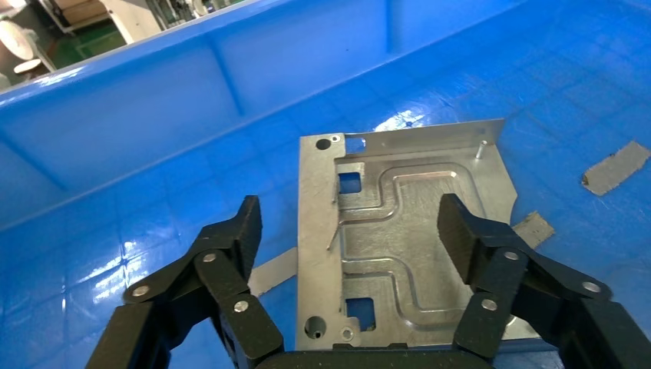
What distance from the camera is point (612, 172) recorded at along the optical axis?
0.728 ft

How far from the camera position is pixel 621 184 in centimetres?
21.5

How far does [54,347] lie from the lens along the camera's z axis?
0.199m
